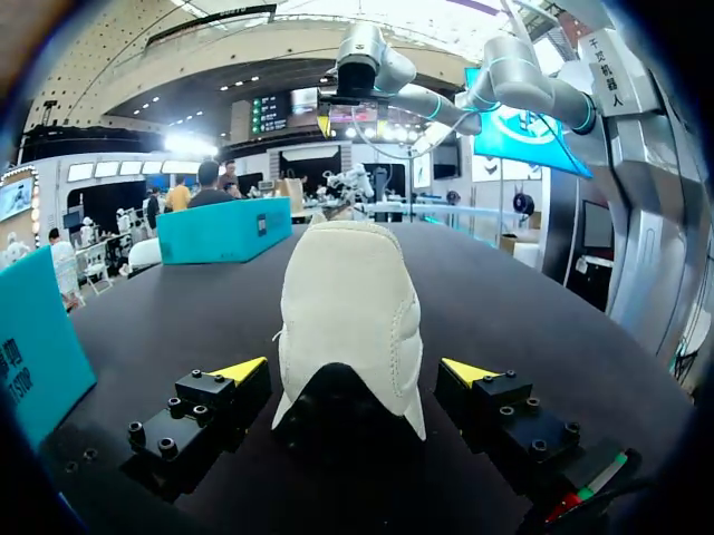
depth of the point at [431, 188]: 561 centimeters
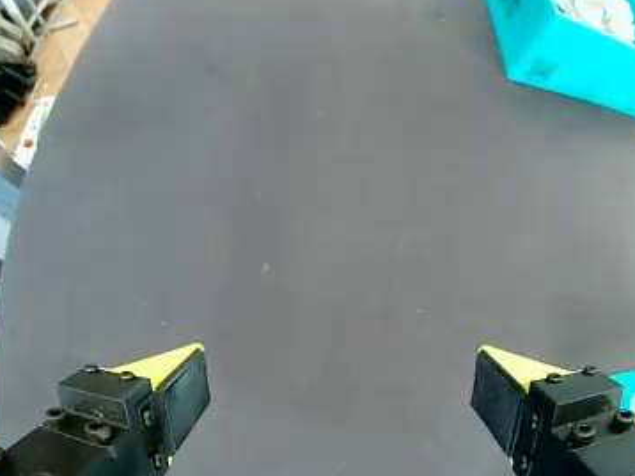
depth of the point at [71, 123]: 40 centimeters
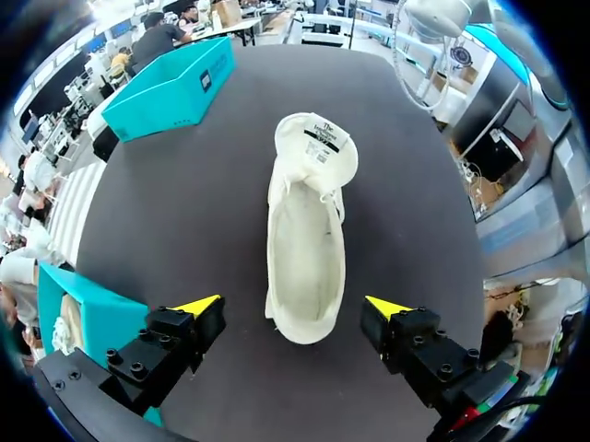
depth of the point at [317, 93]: 42 centimeters
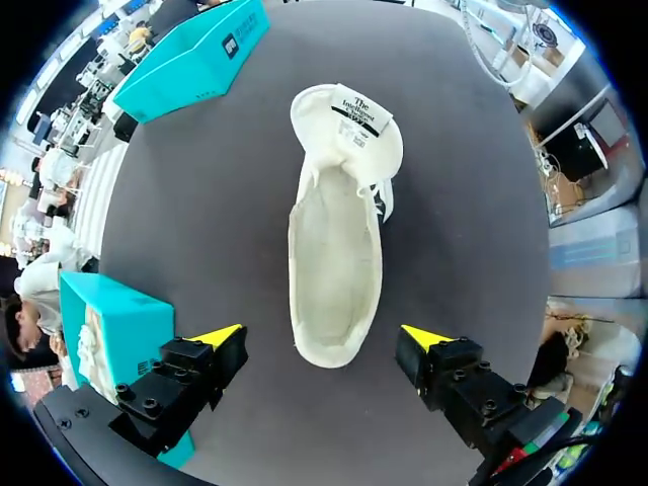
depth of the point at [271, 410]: 24 centimeters
